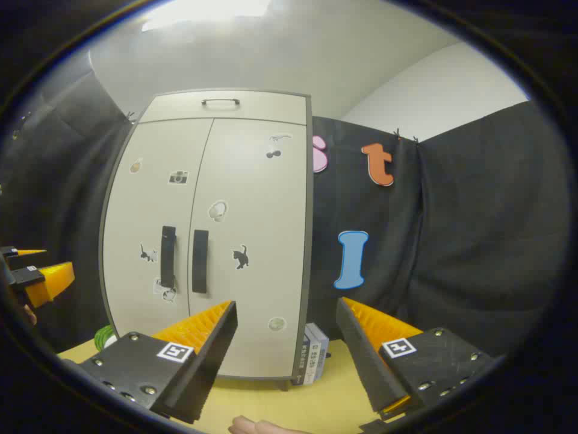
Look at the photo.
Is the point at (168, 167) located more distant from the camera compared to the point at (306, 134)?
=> no
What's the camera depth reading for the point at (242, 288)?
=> 44.0 centimeters
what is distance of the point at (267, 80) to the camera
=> 164.9 centimeters
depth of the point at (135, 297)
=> 38.0 centimeters
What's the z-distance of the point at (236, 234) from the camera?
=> 46.2 centimeters
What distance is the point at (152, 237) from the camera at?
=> 41.8 centimeters
